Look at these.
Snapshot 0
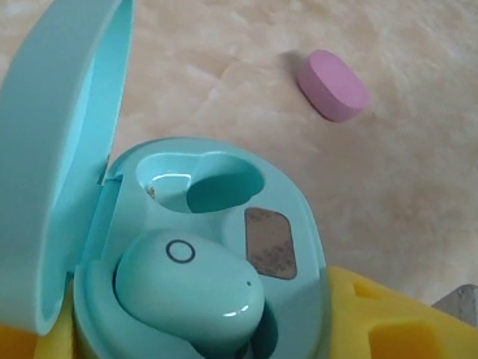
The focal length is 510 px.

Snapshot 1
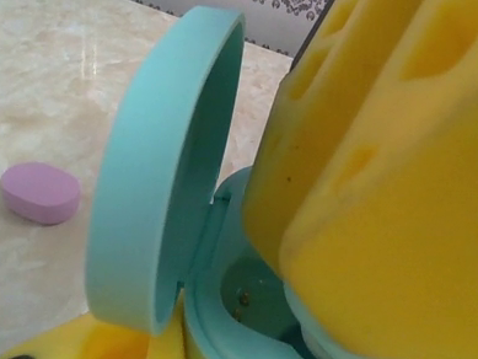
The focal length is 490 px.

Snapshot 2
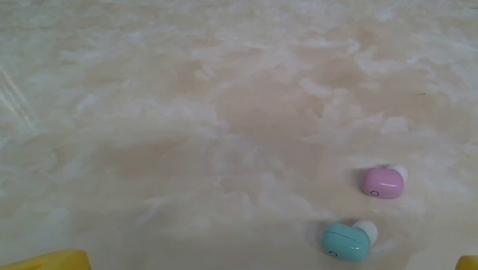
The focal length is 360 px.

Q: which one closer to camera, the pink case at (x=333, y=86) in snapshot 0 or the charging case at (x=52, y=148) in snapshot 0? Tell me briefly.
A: The charging case is nearer the lens.
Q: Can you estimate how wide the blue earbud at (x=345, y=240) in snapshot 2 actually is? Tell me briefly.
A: About 1.6 centimeters across.
